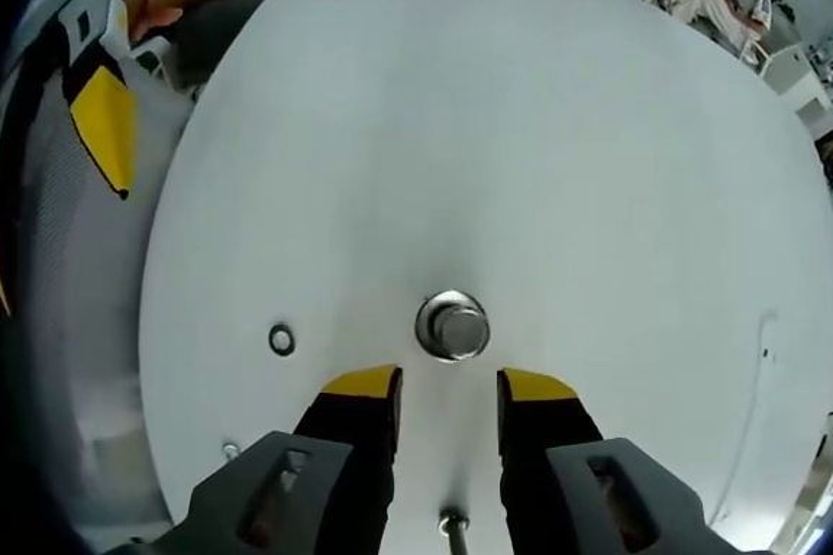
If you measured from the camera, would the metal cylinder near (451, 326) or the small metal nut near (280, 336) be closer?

the metal cylinder

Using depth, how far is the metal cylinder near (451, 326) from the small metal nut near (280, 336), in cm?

11.4 centimetres

